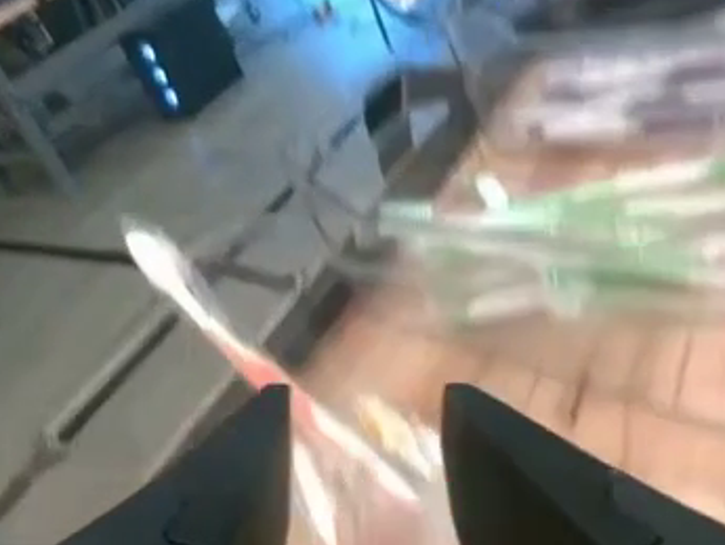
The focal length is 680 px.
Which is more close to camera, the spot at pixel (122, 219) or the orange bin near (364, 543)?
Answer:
The orange bin near (364, 543)
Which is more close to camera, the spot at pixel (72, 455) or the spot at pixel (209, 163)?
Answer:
The spot at pixel (72, 455)
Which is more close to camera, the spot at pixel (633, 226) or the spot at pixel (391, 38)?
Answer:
The spot at pixel (633, 226)
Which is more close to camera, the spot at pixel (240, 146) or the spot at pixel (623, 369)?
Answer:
The spot at pixel (623, 369)
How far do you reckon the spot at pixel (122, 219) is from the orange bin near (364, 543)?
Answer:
About 280 centimetres
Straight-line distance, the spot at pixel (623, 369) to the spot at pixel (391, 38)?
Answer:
About 315 centimetres
